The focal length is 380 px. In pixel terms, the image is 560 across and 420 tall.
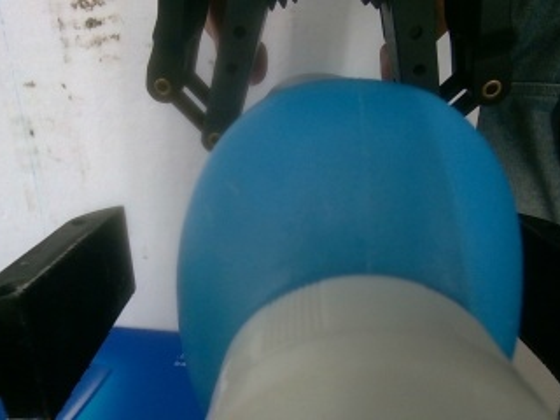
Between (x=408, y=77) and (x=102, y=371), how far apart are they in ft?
0.831

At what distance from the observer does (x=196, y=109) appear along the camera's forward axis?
0.406 ft

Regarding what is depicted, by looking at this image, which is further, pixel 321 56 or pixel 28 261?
pixel 321 56

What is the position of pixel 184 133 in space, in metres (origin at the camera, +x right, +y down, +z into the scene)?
(-0.063, -0.050, 0.249)

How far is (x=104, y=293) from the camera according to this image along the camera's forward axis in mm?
84

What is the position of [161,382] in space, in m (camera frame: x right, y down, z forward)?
(-0.077, 0.113, 0.245)

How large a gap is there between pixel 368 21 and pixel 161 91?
0.158m

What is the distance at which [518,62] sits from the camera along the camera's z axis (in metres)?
0.339

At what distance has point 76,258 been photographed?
73 mm

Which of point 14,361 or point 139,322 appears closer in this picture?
point 14,361

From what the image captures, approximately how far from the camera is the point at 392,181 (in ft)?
0.200

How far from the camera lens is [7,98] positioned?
0.812 ft

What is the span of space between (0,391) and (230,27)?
0.097 m

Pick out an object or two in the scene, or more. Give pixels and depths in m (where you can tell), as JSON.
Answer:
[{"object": "ribbed pale collar", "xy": [361, 350]}, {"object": "rounded blue shoulder", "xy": [352, 210], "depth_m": 0.060}]

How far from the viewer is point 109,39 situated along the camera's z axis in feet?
0.765

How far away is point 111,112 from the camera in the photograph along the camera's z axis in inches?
9.73

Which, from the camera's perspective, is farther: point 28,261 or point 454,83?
point 454,83

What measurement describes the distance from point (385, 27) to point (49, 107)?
232 mm
